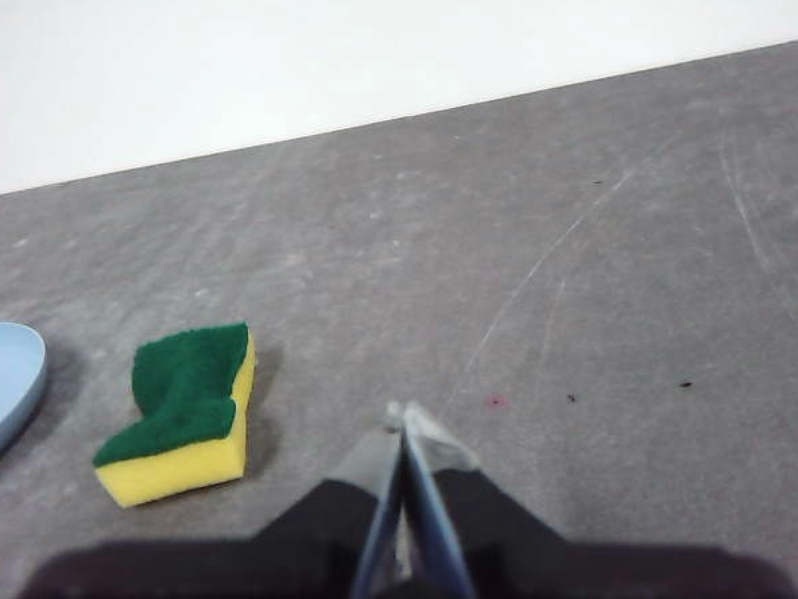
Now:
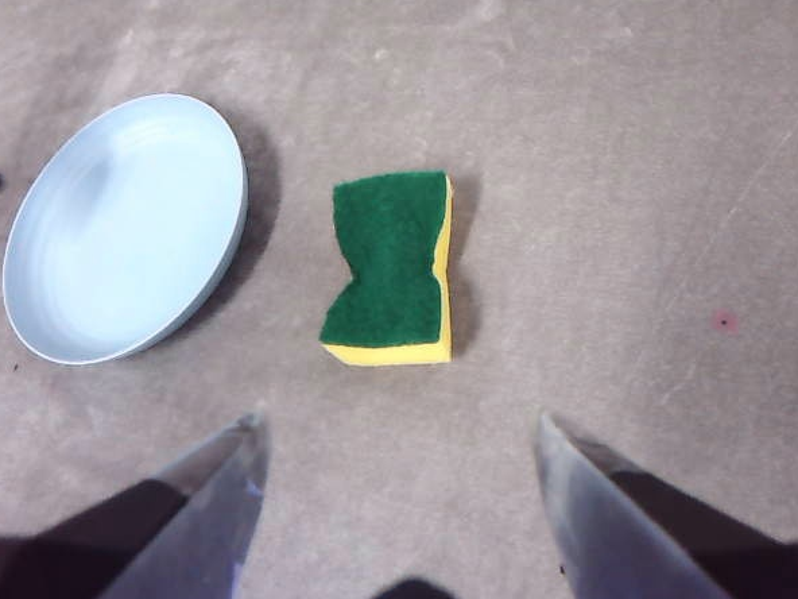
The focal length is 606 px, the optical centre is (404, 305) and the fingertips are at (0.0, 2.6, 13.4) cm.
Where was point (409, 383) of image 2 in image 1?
[194, 517]
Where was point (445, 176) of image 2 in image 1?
[248, 329]
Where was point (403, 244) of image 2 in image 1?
[201, 373]
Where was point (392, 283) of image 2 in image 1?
[184, 399]
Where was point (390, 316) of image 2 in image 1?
[178, 421]
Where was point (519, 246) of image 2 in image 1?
[317, 385]
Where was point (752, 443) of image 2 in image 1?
[539, 481]
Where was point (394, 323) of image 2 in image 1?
[181, 424]
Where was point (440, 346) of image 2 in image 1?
[230, 444]
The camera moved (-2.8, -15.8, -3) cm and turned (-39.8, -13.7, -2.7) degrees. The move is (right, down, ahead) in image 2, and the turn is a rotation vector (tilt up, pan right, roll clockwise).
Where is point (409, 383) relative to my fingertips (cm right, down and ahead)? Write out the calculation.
In image 1: (194, 517)
Lens distortion: small
Without the rotation = (194, 517) rotated by (39.8, 13.7, 2.7) degrees = (351, 70)
Disparity in y = 70 - 383 = -313 px
Pixels from centre = 70 - 305 = -235 px
Depth = (focal length * move down - pixels from centre * move ahead) / disparity = (606 * (-15.8) - (-235) * (-3)) / (-313) = (-9574.8 - 705) / (-313) = -10279.8 / (-313) = 32.8 cm
Right of the camera = (x - centre x) * depth / focal length = (409 - 404) * 32.8 / 606 = 0.3 cm
Down from the camera = (y - centre y) * depth / focal length = (383 - 305) * 32.8 / 606 = 4.2 cm
Offset = (right, down, depth) - fingertips = (0.3, 4.2, 32.8) - (0.0, 2.6, 13.4) = (0.3, 1.6, 19.4) cm
Between the fingers? no
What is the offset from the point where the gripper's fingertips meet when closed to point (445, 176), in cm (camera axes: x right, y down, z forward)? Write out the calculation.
In image 1: (248, 329)
Lens distortion: small
Without the rotation = (248, 329) rotated by (39.8, 13.7, 2.7) degrees = (393, -160)
Disparity in y = -160 - 176 = -336 px
Pixels from centre = -160 - 305 = -465 px
Depth = (focal length * move down - pixels from centre * move ahead) / disparity = (606 * (-15.8) - (-465) * (-3)) / (-336) = (-9574.8 - 1395) / (-336) = -10969.8 / (-336) = 32.6 cm
Right of the camera = (x - centre x) * depth / focal length = (445 - 404) * 32.6 / 606 = 2.2 cm
Down from the camera = (y - centre y) * depth / focal length = (176 - 305) * 32.6 / 606 = -6.9 cm
Offset = (right, down, depth) - fingertips = (2.2, -6.9, 32.6) - (0.0, 2.6, 13.4) = (2.2, -9.5, 19.2) cm
Between the fingers? no
